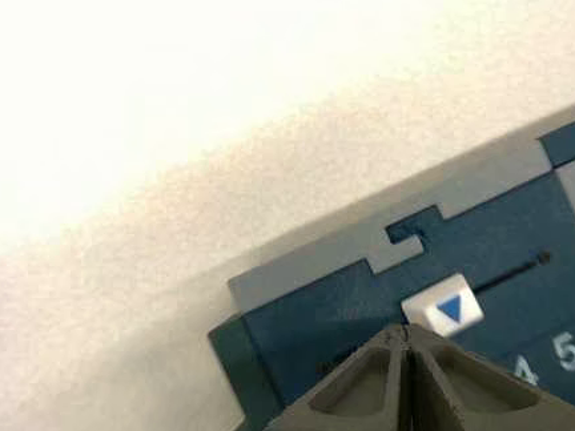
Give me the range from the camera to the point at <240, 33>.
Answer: Relative to the camera, the point at <240, 33> sits at a depth of 25.5 cm.
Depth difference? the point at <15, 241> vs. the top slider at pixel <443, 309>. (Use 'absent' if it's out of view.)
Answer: Relative to the camera, the point at <15, 241> is deeper than the top slider at pixel <443, 309> by 9.1 cm.
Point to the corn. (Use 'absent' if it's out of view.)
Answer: absent
